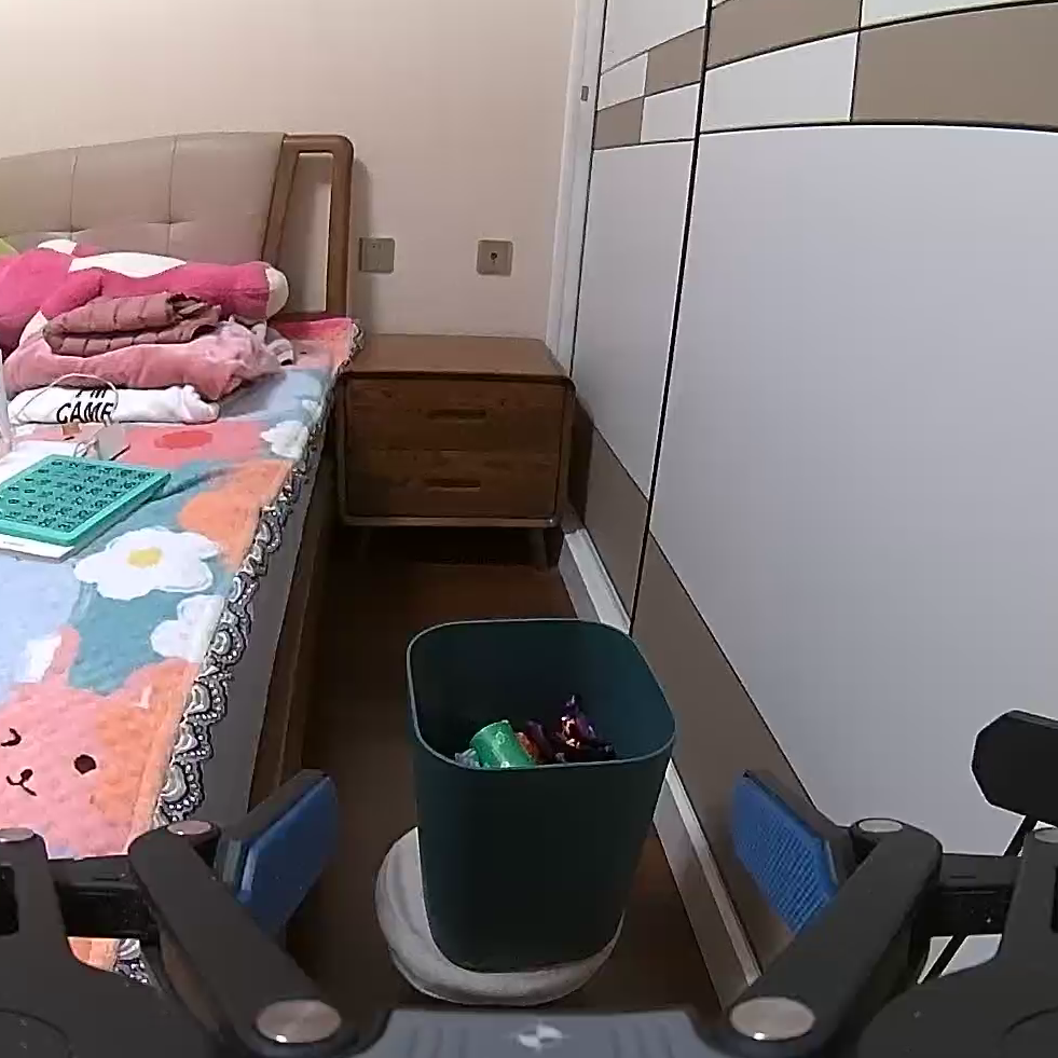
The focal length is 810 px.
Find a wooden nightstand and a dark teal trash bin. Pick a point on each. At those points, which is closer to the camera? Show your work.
Wooden nightstand: pixel (454, 450), depth ≈ 165.9 cm
Dark teal trash bin: pixel (540, 843), depth ≈ 63.8 cm
Comparison: 63.8 < 165.9
Closer to the camera: dark teal trash bin
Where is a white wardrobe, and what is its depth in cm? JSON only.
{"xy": [923, 434], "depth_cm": 55.3}
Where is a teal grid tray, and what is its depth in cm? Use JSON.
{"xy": [60, 504], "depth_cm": 82.0}
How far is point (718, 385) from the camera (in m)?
0.963
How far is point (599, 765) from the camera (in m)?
0.606
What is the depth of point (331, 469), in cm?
163.0
